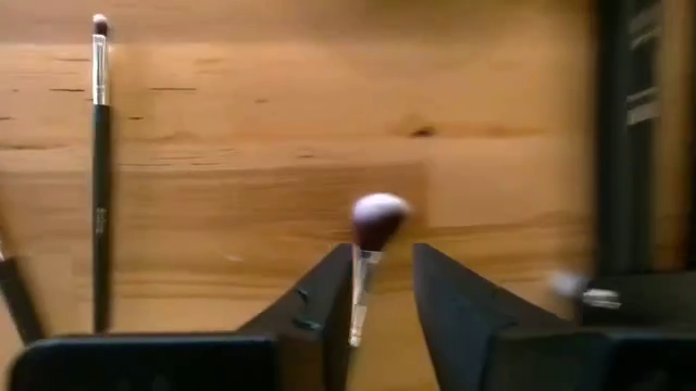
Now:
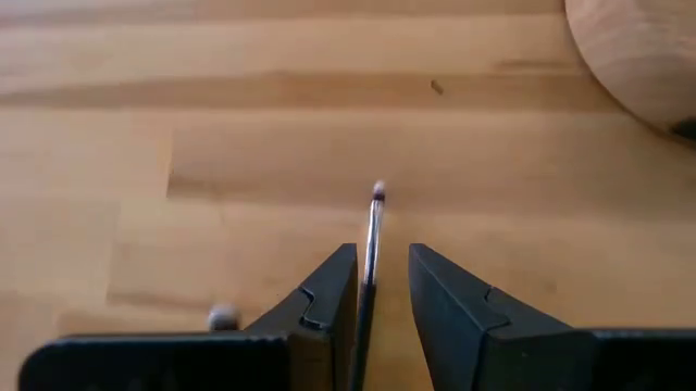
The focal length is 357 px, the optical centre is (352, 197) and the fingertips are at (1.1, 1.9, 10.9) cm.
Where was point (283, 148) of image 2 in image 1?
out of view
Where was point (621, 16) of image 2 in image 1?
out of view
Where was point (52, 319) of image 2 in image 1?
out of view
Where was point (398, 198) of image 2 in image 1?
[124, 32]
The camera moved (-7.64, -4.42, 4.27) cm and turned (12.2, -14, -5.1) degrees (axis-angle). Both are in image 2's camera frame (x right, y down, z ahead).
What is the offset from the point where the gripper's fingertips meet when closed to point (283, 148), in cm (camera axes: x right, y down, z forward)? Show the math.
Same point in image 1: out of view, so can't triangulate
Depth by eye ≈ 16.1 cm
Right of the camera = (x - centre x) * depth / focal length = (283 - 352) * 16.1 / 357 = -3.1 cm
Down from the camera = (y - centre y) * depth / focal length = (148 - 197) * 16.1 / 357 = -2.2 cm
From the fingertips = (right, down, depth) - fingertips = (-3.1, -2.2, 16.1) - (1.1, 1.9, 10.9) = (-4.2, -4.1, 5.2) cm
Would the fingertips close on that exact spot? no
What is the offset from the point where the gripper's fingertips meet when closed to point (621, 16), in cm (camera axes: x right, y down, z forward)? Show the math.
Same point in image 1: out of view, so can't triangulate
Depth by eye ≈ 12.5 cm
Right of the camera ≈ 9.6 cm
Down from the camera ≈ -6.4 cm
From the fingertips = (right, down, depth) - fingertips = (9.6, -6.4, 12.5) - (1.1, 1.9, 10.9) = (8.5, -8.3, 1.6) cm
Would the fingertips close on that exact spot? no
